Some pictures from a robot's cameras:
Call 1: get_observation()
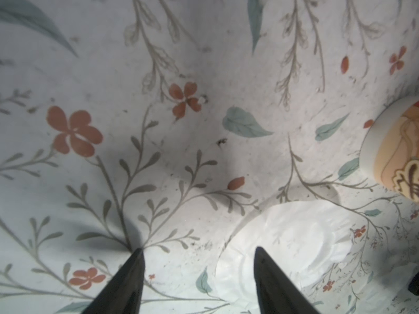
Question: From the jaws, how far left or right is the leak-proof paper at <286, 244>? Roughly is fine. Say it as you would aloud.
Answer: right seven centimetres

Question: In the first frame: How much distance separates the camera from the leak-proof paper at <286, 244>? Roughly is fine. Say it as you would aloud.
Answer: fourteen centimetres

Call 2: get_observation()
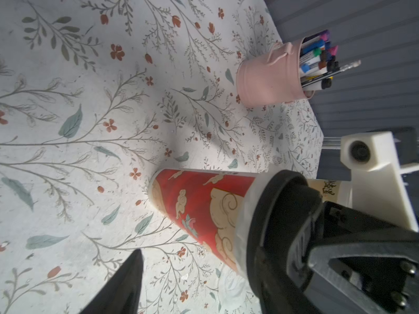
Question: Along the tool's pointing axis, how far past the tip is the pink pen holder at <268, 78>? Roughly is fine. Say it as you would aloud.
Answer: twenty-seven centimetres

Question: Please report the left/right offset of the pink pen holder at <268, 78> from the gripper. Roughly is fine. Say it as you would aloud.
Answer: right twelve centimetres

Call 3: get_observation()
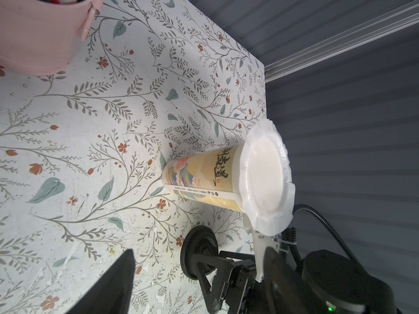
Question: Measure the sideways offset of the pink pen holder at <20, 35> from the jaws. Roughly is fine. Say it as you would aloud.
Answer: left fourteen centimetres

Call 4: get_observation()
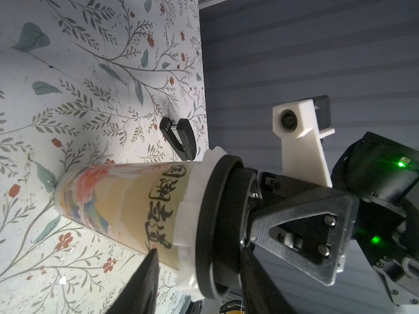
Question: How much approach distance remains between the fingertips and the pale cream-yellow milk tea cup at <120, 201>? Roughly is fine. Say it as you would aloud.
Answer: three centimetres

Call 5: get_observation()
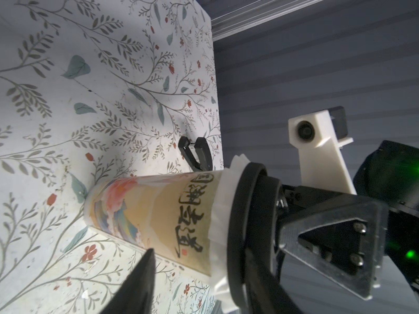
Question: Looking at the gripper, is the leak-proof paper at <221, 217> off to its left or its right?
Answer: right

